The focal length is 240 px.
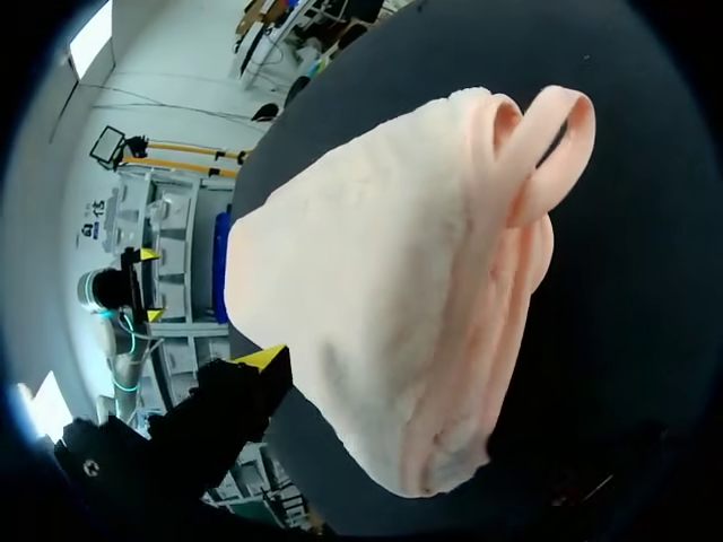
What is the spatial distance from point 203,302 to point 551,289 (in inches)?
95.12

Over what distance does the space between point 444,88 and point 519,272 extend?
109mm

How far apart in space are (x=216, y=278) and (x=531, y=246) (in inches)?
83.53

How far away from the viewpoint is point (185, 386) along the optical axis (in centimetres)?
144.3

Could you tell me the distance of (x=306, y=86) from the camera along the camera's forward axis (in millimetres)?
261

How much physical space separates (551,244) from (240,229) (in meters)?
0.312

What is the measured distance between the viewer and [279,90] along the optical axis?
1884mm

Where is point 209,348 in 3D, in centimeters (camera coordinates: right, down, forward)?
(-138.5, 71.1, 167.8)

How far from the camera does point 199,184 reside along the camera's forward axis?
59.81 inches

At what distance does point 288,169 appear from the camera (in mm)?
270

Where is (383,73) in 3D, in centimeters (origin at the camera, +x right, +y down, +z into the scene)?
(1.3, -15.3, 14.2)

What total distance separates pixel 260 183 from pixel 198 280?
197.8cm

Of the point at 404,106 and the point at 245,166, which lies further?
the point at 245,166

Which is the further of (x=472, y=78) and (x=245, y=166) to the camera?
(x=245, y=166)

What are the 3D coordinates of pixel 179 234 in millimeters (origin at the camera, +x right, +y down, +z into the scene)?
(-1458, -259, 1414)

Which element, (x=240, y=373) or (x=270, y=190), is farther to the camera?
(x=270, y=190)

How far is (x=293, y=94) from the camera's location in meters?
1.213

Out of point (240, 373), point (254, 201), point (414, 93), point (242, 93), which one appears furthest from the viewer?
point (242, 93)

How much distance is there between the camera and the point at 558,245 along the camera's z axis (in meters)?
0.068

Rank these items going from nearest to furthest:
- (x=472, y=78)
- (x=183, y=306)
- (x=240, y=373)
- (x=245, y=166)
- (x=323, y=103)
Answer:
(x=240, y=373) → (x=472, y=78) → (x=323, y=103) → (x=245, y=166) → (x=183, y=306)

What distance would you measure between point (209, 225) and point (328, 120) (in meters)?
2.173

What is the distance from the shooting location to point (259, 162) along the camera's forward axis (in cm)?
41.0

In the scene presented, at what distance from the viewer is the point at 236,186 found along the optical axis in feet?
2.047
